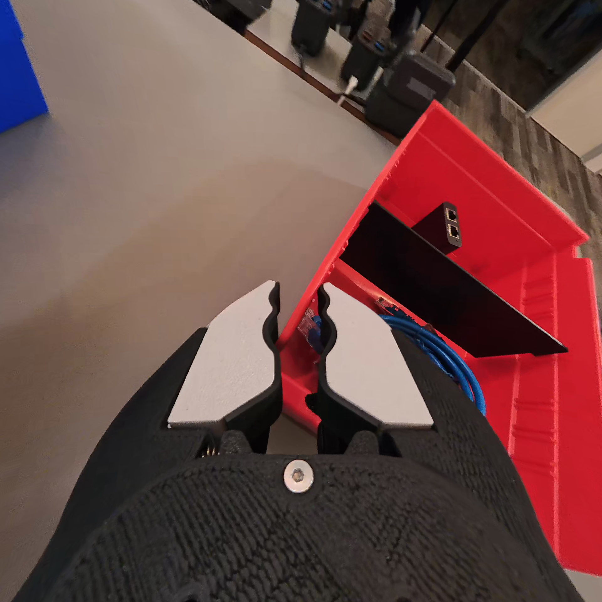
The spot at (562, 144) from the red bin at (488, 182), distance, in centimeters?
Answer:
440.1 cm.
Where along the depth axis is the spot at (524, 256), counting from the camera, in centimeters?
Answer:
28.2 cm.
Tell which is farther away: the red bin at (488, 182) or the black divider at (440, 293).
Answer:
The red bin.
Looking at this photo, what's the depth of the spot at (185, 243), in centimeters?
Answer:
21.1 cm.
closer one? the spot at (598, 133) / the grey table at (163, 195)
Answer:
The grey table at (163, 195).
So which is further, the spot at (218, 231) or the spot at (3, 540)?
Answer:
The spot at (218, 231).
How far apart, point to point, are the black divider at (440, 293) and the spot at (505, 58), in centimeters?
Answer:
417.0 cm.
